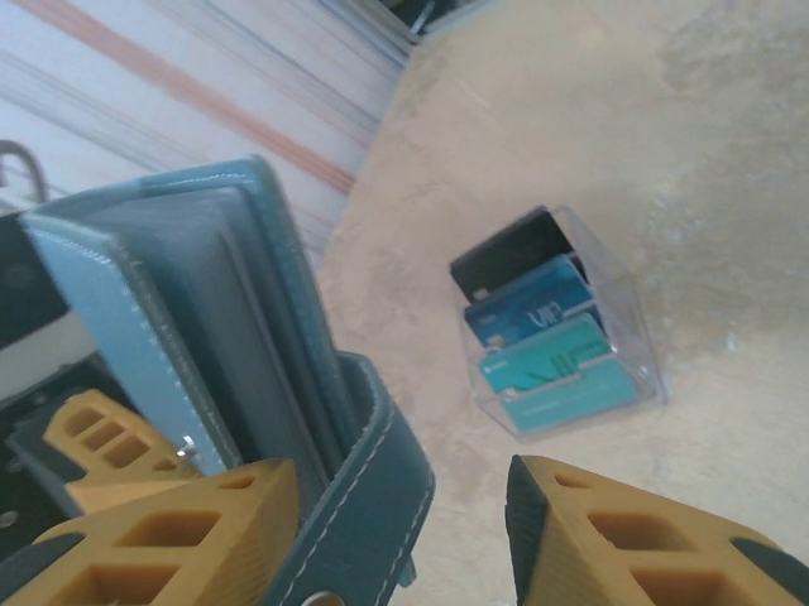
> Measure the width of the black credit card at pixel [532, 240] from the image. I need it in cm.
3.3
> Where along the depth axis is the blue card at pixel [549, 296], counting from the camera in cm?
31.2
> How far is the black credit card at pixel [532, 240] away from the blue card at pixel [549, 296] in cm?
3.8
> For this image, determine the depth of the black credit card at pixel [532, 240]. I need it in cm.
32.2
